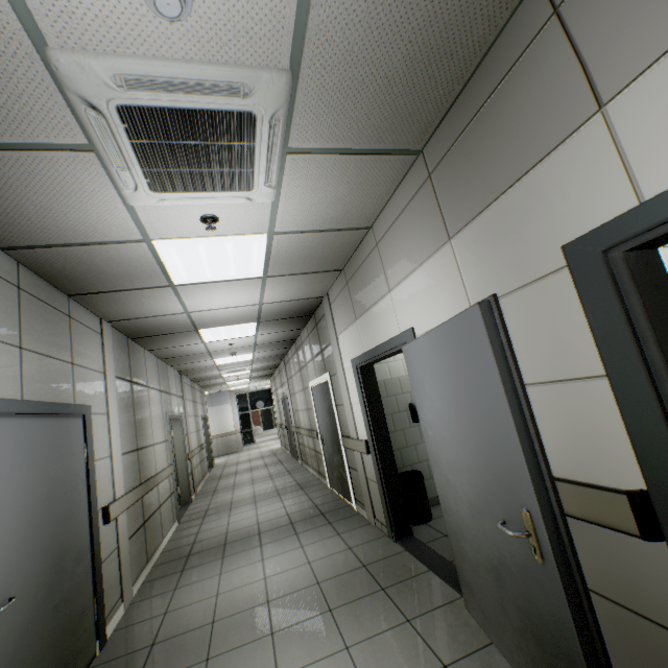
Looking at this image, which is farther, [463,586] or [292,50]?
[463,586]

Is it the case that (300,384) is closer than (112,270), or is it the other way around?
(112,270)

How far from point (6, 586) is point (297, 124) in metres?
3.26

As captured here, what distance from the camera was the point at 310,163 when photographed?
7.33 ft

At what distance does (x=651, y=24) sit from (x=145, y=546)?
6.39 metres

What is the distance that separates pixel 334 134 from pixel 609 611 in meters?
2.84

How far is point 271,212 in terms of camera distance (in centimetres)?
272

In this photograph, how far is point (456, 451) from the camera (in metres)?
2.15

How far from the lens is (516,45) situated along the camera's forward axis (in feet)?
5.17

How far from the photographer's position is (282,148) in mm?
2033

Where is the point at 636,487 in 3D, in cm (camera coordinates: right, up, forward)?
(123, -62, 136)

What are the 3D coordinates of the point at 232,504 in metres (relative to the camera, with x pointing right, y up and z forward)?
(-2.17, -3.64, 7.13)

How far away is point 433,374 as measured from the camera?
7.52 ft

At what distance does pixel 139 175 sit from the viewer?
196 centimetres

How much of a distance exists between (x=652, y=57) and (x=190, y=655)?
441 cm

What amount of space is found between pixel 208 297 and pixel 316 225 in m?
1.94

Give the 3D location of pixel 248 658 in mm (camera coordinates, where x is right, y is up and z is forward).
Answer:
(-639, -2433, 2508)

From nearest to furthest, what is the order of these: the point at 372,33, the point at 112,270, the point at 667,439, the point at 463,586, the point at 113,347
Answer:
the point at 667,439 < the point at 372,33 < the point at 463,586 < the point at 112,270 < the point at 113,347

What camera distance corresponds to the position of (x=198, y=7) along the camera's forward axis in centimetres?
128

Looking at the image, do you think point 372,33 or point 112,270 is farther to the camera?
point 112,270

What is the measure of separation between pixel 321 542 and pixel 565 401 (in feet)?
12.4

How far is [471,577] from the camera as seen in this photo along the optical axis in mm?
2299

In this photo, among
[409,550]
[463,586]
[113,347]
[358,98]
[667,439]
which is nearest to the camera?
[667,439]
